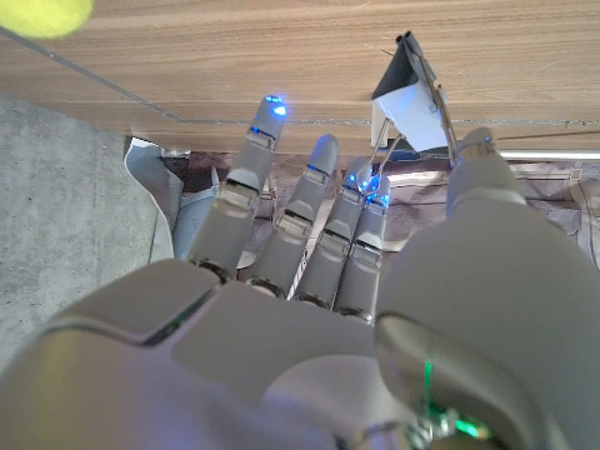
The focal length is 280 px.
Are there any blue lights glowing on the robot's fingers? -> Yes, blue lights are glowing near the fingertips.
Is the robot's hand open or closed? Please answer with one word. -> Open
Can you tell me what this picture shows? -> A grey robotic hand with extended fingers reaches toward a wooden surface, with a binder clip near its thumb and a fuzzy yellow object in the corner.
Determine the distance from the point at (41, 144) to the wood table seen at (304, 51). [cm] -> ~55.2 centimetres
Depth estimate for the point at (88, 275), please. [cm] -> Somewhere near 66.5 centimetres.
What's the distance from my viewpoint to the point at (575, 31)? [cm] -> 20.6 centimetres or so.
